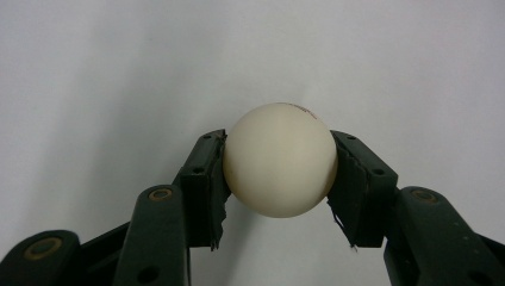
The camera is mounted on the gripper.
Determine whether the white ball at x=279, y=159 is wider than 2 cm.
Yes.

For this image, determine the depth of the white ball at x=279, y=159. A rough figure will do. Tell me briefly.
7 cm.

